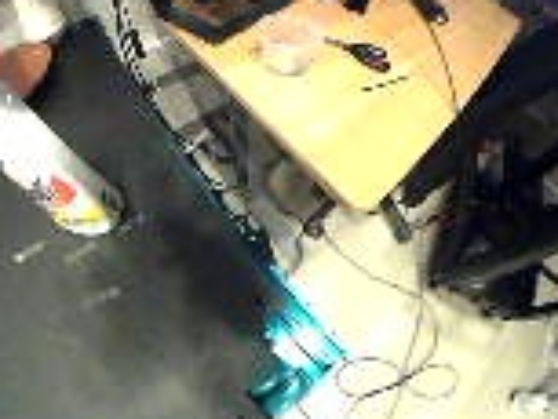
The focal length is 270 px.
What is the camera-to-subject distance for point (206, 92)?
108.5 cm

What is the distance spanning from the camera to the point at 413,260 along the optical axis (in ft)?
3.949

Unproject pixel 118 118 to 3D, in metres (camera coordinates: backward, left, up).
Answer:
(-0.379, 0.260, 0.137)

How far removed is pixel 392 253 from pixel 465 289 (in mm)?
356

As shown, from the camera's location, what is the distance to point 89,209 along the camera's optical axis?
252 millimetres

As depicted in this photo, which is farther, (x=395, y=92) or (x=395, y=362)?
(x=395, y=362)

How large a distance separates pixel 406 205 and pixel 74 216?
82.3 centimetres

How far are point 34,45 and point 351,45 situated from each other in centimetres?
70.9

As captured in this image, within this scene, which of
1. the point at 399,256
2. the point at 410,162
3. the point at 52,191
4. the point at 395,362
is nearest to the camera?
the point at 52,191

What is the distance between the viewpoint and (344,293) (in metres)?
1.138

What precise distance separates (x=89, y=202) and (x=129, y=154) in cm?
13.6

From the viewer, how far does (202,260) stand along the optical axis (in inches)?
12.42

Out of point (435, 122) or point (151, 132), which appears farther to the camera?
point (435, 122)

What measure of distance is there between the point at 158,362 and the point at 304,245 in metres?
0.966

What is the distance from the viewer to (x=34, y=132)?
0.162m

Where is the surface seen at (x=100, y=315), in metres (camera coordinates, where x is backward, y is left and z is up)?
(-0.276, 0.200, -0.132)

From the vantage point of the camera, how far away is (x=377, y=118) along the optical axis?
0.437 meters

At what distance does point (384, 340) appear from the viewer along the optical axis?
42.19 inches

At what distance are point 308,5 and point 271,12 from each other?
0.124 meters

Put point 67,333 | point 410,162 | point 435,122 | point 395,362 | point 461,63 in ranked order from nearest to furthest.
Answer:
point 67,333 → point 410,162 → point 435,122 → point 461,63 → point 395,362

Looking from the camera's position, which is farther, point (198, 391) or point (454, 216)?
point (454, 216)

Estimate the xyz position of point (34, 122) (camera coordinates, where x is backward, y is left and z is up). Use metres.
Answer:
(-0.160, 0.195, 0.059)

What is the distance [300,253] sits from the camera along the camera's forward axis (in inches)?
45.42
